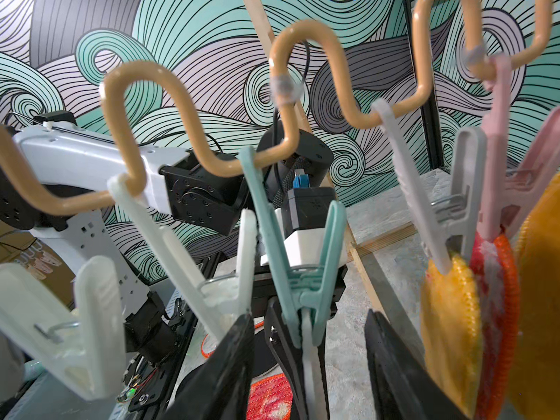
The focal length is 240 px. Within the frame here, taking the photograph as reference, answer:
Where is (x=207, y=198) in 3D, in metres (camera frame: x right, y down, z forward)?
(-0.073, -0.011, 0.254)

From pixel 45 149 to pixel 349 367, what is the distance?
458mm

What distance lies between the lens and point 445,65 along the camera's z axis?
1.630 feet

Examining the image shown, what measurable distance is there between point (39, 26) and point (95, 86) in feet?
0.448

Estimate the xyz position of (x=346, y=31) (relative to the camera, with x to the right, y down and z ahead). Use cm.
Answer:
(16.3, -40.2, 55.1)

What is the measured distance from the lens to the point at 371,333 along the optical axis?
0.081 meters

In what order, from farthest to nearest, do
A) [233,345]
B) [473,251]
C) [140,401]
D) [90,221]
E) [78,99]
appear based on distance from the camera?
1. [78,99]
2. [140,401]
3. [90,221]
4. [473,251]
5. [233,345]

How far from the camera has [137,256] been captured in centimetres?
87.4

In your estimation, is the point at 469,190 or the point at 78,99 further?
the point at 78,99

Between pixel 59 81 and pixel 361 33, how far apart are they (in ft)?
2.444

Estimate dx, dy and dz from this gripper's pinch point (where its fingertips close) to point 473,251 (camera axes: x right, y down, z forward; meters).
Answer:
(0.074, -0.033, 0.001)

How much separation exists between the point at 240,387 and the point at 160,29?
714 millimetres

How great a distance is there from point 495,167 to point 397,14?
64.1 centimetres

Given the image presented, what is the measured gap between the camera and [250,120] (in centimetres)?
64.4

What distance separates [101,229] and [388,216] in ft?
1.915

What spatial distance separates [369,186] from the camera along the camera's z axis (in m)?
0.704

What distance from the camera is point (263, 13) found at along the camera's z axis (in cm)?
32.3

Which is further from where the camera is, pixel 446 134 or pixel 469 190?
pixel 446 134

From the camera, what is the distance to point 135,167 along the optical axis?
0.084m

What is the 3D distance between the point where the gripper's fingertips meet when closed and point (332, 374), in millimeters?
322

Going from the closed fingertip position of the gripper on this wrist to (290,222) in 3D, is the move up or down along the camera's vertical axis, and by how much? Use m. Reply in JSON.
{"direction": "up", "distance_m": 0.042}

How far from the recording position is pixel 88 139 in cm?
28.8

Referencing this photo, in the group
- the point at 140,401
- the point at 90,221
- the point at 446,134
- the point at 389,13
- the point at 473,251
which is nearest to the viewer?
the point at 473,251

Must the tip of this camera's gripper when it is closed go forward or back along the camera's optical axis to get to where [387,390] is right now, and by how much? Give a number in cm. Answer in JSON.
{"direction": "back", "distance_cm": 2.3}

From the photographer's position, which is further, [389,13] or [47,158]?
[389,13]

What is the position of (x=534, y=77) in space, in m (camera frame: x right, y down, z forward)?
(0.392, -0.191, 0.318)

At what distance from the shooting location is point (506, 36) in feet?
1.127
